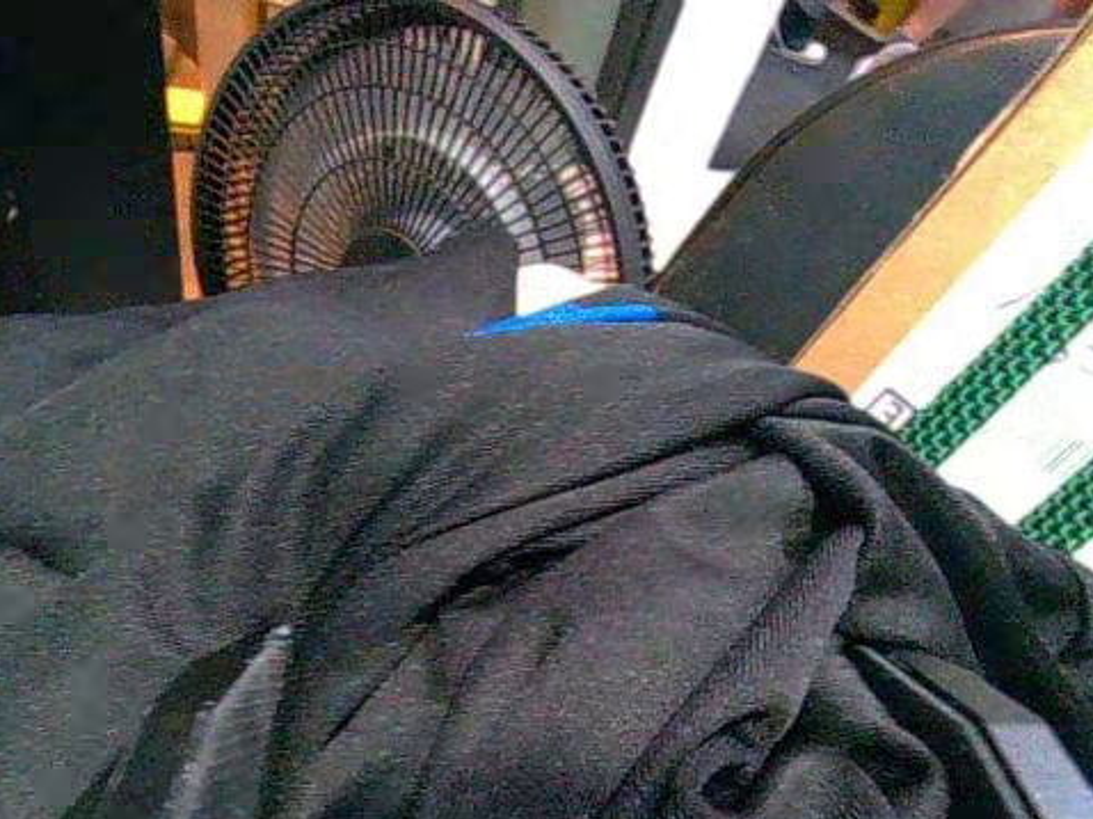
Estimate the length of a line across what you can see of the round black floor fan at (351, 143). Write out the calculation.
Real span ~ 23.4 cm
Edges: (200, 147), (614, 138)
Apparent span = sqrt((614 - 200)**2 + (147 - 138)**2) = 414 px
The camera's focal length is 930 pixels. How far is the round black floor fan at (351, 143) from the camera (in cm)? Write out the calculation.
Distance = focal length * real span / apparent span = 930 * 23.4 / 414 = 52.6 cm
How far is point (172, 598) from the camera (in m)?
0.11
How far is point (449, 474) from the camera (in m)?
0.11
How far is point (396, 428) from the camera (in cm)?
10.9
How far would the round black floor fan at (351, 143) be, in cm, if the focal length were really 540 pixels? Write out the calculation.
Distance = focal length * real span / apparent span = 540 * 23.4 / 414 = 30.5 cm
